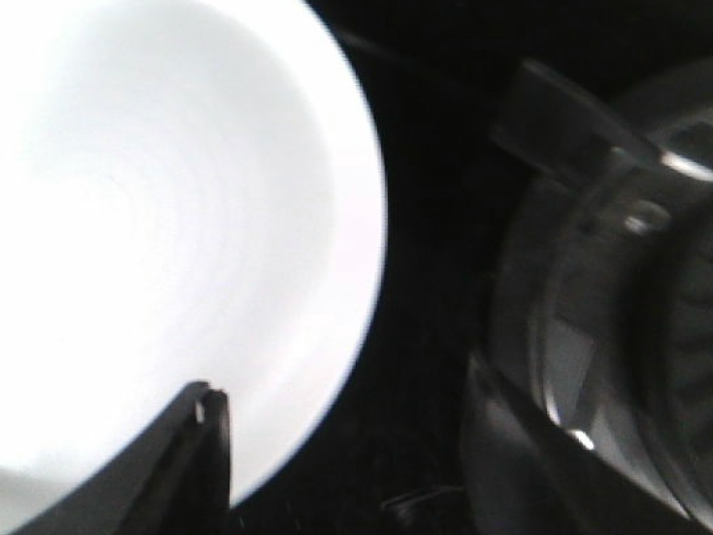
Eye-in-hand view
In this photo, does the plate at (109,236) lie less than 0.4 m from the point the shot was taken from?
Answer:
Yes.
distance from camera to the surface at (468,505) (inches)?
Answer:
7.7 in.
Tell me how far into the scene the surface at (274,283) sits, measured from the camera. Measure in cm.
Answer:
19.6 cm.
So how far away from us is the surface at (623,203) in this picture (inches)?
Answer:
7.6 in.
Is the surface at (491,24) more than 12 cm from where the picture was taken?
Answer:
Yes.
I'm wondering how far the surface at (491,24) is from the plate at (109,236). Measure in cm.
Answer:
13.9 cm.
